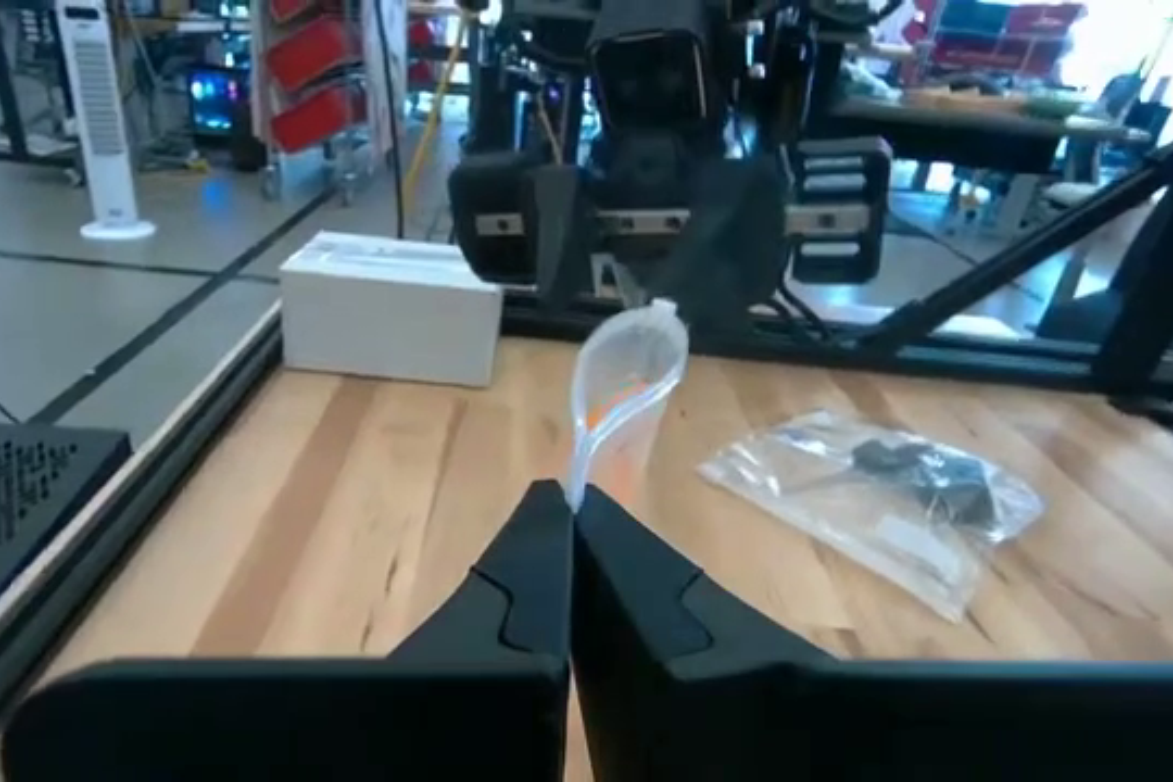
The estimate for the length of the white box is 15.6 centimeters.
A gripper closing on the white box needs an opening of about 11.0 centimeters.
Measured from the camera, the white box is 50.5 centimeters away.
